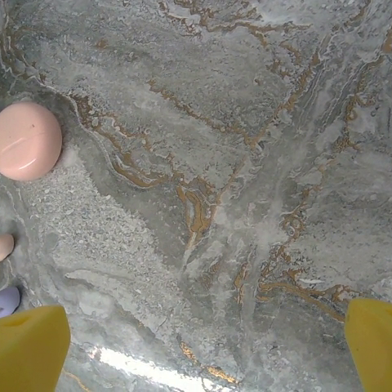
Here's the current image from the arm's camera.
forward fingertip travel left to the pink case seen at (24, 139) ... 116 mm.
